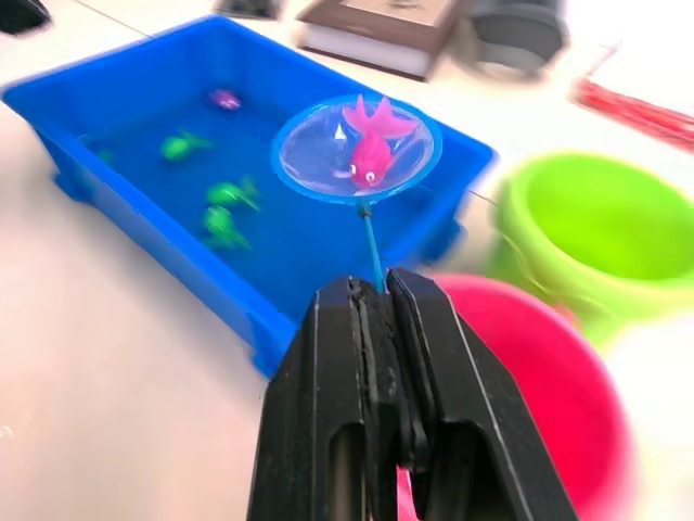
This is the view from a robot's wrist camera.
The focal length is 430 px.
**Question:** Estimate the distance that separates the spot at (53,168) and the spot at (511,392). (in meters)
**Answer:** About 0.397 meters.

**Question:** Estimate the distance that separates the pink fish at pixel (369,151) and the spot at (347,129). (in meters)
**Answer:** About 0.014 meters.

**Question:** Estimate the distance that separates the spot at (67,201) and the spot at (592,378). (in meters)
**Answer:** About 0.364 meters.

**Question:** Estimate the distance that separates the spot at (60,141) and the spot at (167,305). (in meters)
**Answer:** About 0.128 meters.

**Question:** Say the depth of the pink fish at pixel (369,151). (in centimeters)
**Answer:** That's 19.1 centimeters.

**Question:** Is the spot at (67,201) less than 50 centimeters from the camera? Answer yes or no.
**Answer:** Yes.

